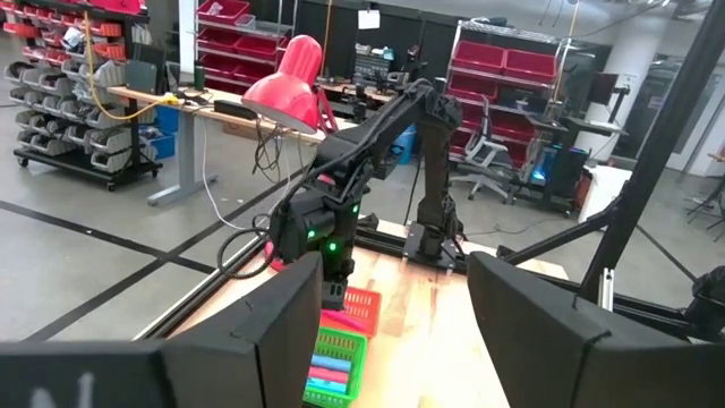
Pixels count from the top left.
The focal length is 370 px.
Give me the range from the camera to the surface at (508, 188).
It's about 400.5 cm away.
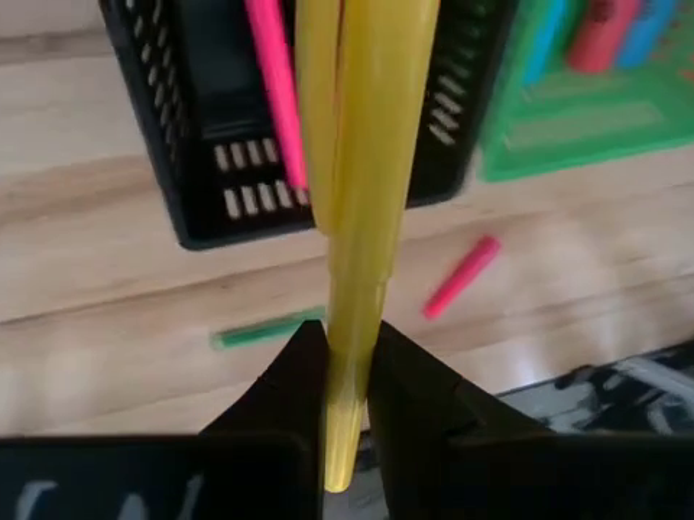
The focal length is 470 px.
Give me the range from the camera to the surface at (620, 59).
It's about 21.6 cm away.
